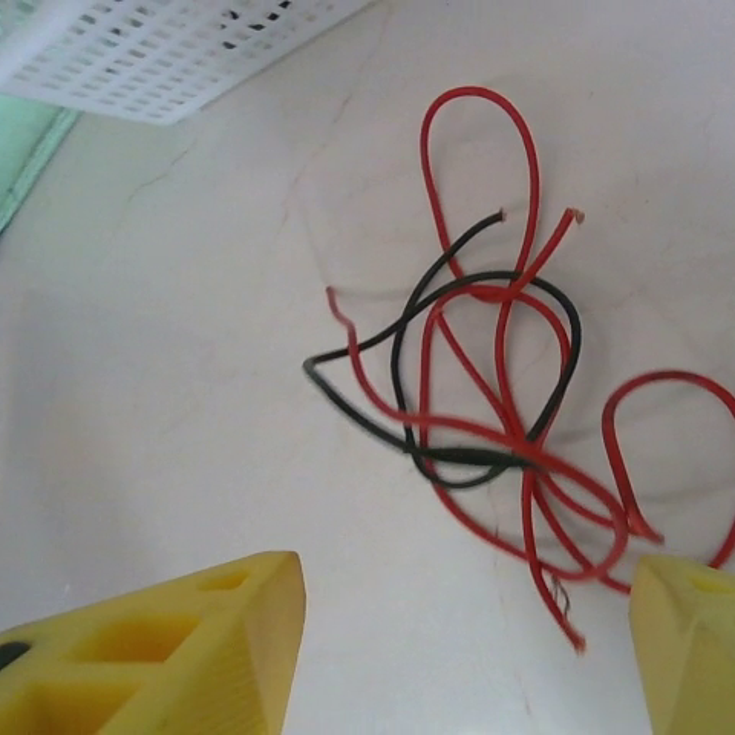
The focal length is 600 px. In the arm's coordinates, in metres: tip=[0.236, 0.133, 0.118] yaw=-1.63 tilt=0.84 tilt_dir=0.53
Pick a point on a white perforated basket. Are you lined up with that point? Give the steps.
White perforated basket: at (133, 60)
Going straight down, the gripper lands at: (650, 537)
Error right in the image: about -0.211 m
Error up in the image: about 0.211 m
Image right, in the arm's axes = (cos(yaw), sin(yaw)) = (cos(-1.63), sin(-1.63)) = (-0.059, -0.998)
Image up, in the arm's axes = (-sin(yaw), cos(yaw)) = (0.998, -0.059)
Move = error right * image right + error up * image up = -0.211 * (-0.059, -0.998) + 0.211 * (0.998, -0.059) = (0.223, 0.198) m
New position = tip + move = (0.236, 0.133) + (0.223, 0.198) = (0.459, 0.331) m
Distance to move = sqrt(0.223^2 + 0.198^2) = 0.298 m
Lined up (within 0.02 m)? 0.298 >= 0.02, so no
